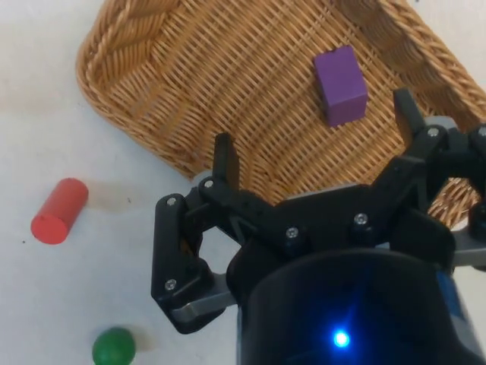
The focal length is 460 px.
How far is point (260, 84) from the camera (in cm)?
35.7
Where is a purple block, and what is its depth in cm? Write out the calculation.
Location: (342, 81)
Opposite edges: (334, 50), (351, 121)
Span in pixels = √((351 − 334)² + (121 − 50)²) = 73 px
True span ≈ 5.5 cm
Distance = focal length × true span ÷ span in pixels = 460 × 5.5 ÷ 73 = 34.7 cm
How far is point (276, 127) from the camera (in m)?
0.374
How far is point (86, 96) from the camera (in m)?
0.313
